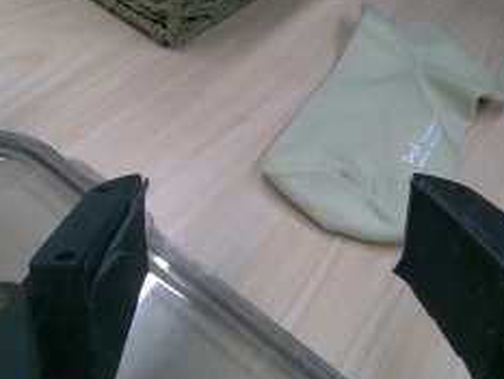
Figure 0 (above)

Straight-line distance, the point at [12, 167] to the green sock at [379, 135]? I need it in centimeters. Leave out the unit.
16.0
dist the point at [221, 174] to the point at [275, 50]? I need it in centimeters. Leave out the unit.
9.3
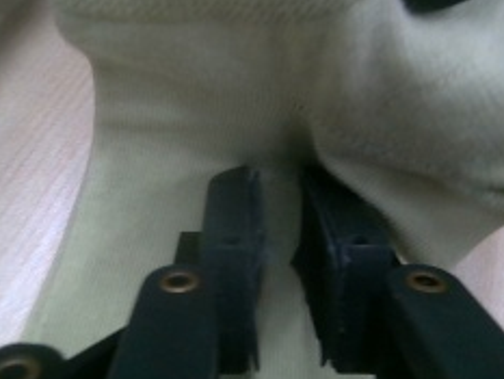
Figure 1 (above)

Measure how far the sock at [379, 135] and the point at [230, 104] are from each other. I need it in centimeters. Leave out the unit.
2.3
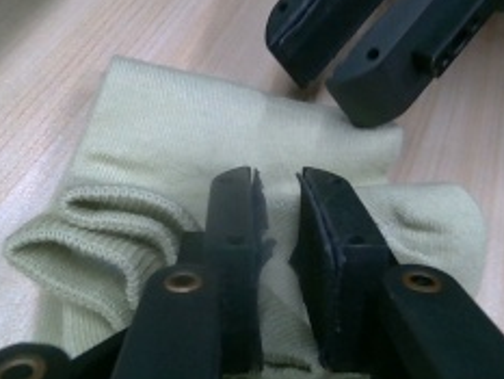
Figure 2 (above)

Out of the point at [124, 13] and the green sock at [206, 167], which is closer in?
green sock at [206, 167]
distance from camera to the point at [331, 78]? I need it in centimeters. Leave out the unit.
11.4
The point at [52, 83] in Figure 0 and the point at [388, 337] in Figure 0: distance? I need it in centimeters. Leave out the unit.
16.7
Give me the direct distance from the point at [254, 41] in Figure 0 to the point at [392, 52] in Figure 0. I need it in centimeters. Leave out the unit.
8.1
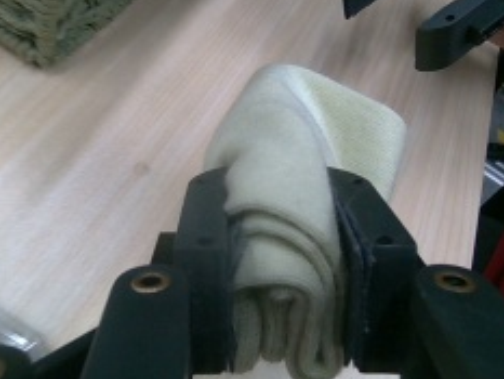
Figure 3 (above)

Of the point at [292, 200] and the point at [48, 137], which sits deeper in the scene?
point at [48, 137]
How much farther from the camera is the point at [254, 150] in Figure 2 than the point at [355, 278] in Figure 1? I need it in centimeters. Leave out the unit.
3.5
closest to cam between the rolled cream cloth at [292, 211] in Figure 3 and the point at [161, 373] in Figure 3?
point at [161, 373] in Figure 3
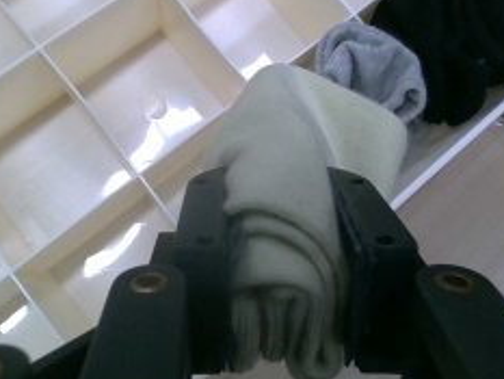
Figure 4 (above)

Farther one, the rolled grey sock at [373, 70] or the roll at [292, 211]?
rolled grey sock
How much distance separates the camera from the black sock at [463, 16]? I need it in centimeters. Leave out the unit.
17.7
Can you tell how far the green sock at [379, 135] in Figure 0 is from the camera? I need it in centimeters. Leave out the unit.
22.5
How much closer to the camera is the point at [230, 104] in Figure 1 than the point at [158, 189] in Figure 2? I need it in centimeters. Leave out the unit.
2.2
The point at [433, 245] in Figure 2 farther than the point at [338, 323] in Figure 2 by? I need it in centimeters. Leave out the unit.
2.4
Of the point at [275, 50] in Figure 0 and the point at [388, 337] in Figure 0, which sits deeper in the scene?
point at [275, 50] in Figure 0
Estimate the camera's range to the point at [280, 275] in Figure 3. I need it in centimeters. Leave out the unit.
8.2
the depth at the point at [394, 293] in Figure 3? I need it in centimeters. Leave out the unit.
7.5
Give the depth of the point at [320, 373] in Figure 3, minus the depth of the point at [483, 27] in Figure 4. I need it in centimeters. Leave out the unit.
-8.3
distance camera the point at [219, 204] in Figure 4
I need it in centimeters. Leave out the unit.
9.0
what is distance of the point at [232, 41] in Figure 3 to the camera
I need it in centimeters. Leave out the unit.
22.8
